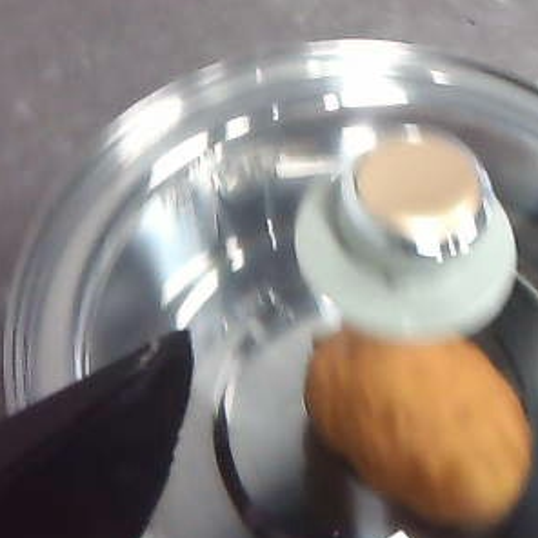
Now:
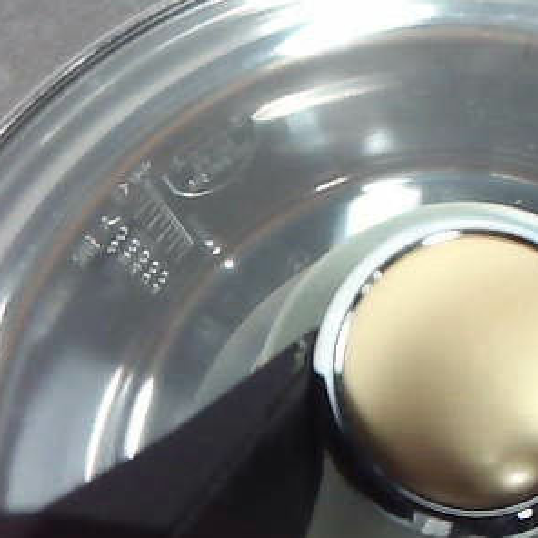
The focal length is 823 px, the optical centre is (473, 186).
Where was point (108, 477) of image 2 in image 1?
on the gripper
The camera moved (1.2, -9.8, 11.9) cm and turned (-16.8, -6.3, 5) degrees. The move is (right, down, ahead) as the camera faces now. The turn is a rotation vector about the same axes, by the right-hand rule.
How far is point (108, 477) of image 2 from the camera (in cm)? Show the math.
Same point in image 1: it moves with the camera, so can't triangulate
Estimated depth ≈ 8.7 cm
